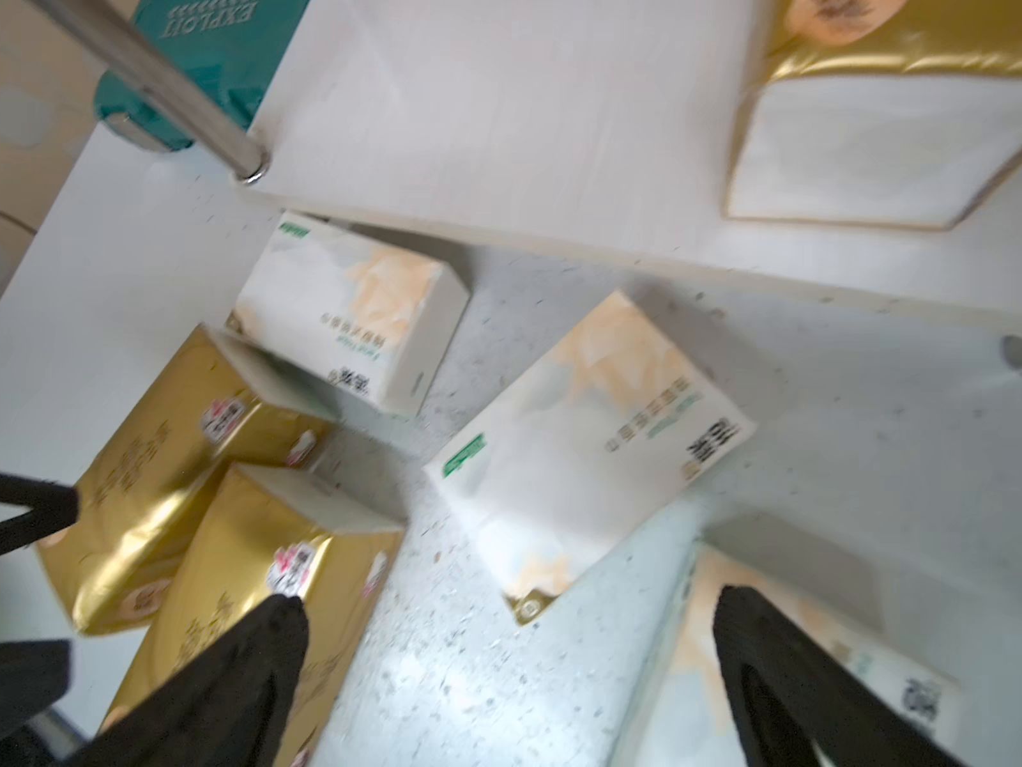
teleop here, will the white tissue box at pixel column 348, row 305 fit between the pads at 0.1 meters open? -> Yes.
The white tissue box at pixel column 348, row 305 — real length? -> Estimated 0.139 meters.
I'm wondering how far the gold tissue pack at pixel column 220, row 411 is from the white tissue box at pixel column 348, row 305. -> It comes to 0.091 meters.
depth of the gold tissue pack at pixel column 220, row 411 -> Depth: 0.245 meters.
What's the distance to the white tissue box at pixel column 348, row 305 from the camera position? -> Around 0.261 meters.
